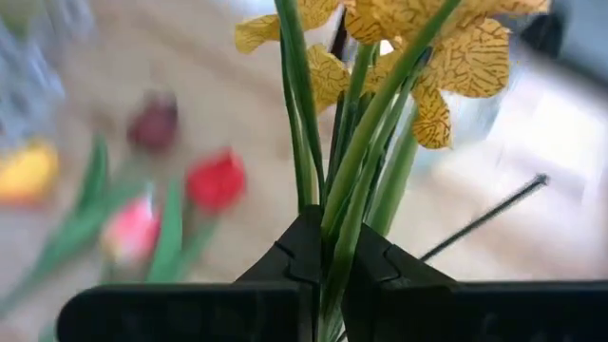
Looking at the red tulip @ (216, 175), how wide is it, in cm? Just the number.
5.2
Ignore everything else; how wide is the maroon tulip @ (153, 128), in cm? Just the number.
3.9
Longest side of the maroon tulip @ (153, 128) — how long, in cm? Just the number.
6.0
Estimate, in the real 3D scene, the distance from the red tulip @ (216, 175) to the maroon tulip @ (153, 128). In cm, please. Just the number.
7.6
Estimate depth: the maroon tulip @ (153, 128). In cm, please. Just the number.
27.8
